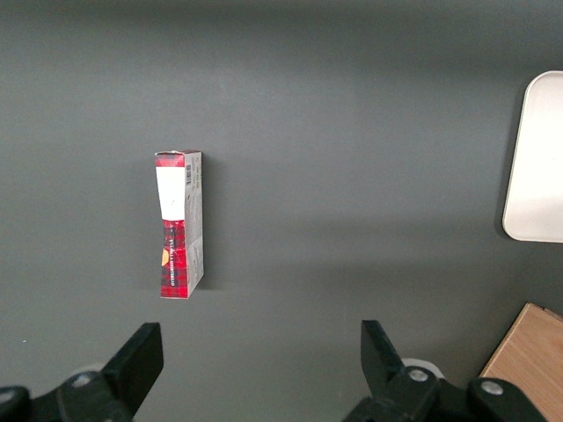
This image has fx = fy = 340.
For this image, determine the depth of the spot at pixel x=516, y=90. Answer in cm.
~50.5 cm
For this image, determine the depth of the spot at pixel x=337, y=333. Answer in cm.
~58.3 cm
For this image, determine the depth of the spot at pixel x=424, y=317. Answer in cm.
~57.9 cm
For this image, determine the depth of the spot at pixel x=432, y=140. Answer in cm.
~51.8 cm
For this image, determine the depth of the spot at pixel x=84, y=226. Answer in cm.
~53.9 cm
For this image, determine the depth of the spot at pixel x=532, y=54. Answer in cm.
~49.5 cm
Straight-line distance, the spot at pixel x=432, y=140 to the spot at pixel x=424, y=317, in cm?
~29.6 cm
